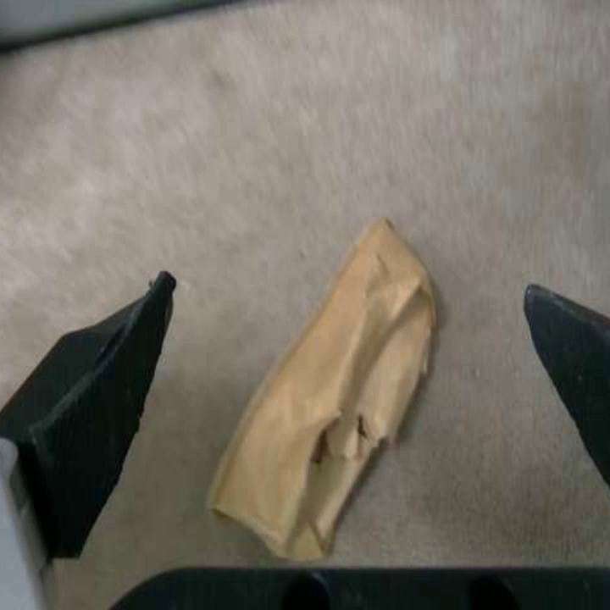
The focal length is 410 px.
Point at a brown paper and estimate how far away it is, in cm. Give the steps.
Pixel: (334, 399)
Opposite edges: (283, 359), (397, 426)
Apparent size = √((397 - 283)² + (426 - 359)²) = 132 px
True size ≈ 7.8 cm
Distance = focal length × true size / apparent size = 410 × 7.8 / 132 = 24.2 cm
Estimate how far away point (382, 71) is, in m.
0.427
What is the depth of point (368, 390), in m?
0.251
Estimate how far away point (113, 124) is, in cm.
48.6
